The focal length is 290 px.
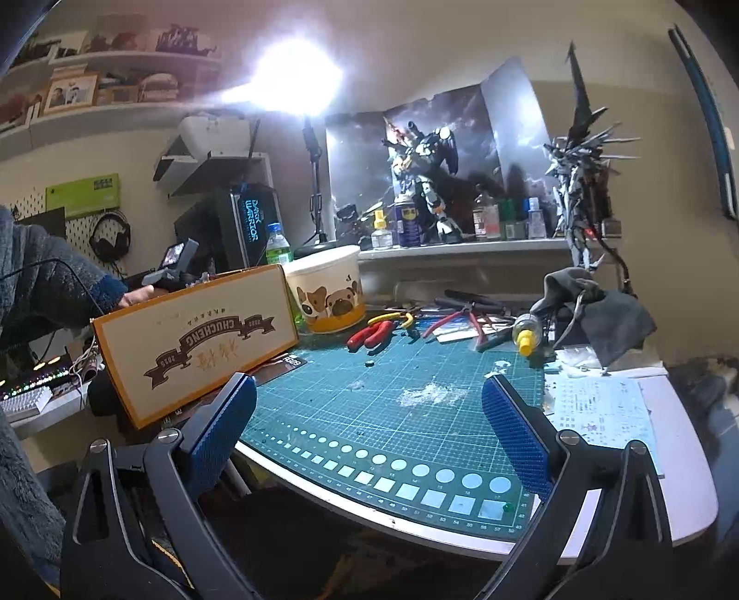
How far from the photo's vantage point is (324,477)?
0.678 ft

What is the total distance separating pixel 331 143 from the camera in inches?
26.58

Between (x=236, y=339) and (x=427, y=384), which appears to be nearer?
(x=427, y=384)

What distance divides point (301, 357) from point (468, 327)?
29.3 cm

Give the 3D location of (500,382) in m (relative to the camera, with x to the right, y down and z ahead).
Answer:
(0.053, 0.034, 0.101)

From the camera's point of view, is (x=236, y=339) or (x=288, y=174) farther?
(x=288, y=174)

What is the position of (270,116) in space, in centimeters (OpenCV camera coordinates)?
(-34.7, -64.9, 83.4)

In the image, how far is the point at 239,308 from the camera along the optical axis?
1.373 ft

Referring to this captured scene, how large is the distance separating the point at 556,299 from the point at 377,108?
67.3cm

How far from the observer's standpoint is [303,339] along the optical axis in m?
0.55

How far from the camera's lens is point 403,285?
2.224ft

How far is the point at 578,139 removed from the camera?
0.29m

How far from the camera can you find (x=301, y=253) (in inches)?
28.86

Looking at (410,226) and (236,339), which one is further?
(410,226)

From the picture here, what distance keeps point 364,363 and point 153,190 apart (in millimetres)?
1201

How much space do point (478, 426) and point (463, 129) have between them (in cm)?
63.9

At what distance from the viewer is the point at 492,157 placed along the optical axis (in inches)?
21.93
